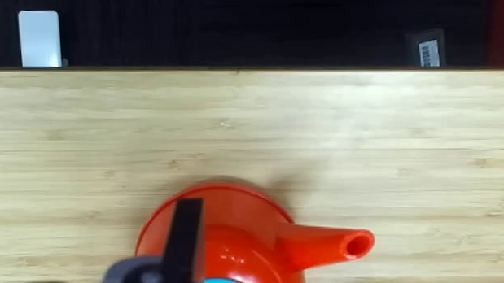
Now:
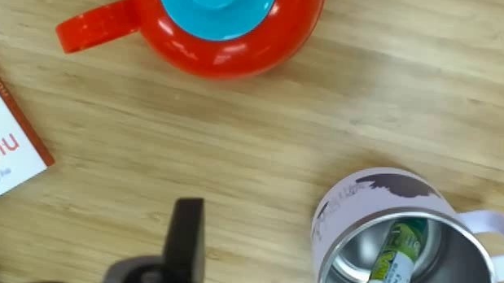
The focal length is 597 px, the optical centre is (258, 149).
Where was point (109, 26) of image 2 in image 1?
out of view
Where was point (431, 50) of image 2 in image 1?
[406, 265]
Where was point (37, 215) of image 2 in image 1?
out of view
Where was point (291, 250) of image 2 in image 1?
out of view
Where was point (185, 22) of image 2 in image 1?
out of view
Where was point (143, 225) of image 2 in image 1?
out of view
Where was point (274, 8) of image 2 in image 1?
out of view
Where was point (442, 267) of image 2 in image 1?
out of view
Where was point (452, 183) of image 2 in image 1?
out of view
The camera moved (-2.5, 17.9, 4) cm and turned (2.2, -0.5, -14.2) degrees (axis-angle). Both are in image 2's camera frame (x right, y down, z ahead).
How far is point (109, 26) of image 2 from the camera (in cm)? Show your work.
Same point in image 1: out of view, so can't triangulate
Depth ≈ 28.9 cm
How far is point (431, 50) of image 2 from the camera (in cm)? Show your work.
Same point in image 1: (406, 265)
Lens distortion: small
With the camera's turn undone = (406, 265) rotated by (-2.2, 0.5, 14.2) degrees = (377, 323)
Disparity in y = 323 - 50 = 273 px
Pixels from centre = 323 - 149 = 174 px
Depth = (focal length * move down - pixels from centre * move ahead) / disparity = (597 * 17.9 - 174 * 4) / 273 = (10686.3 - 696) / 273 = 9990.3 / 273 = 36.6 cm
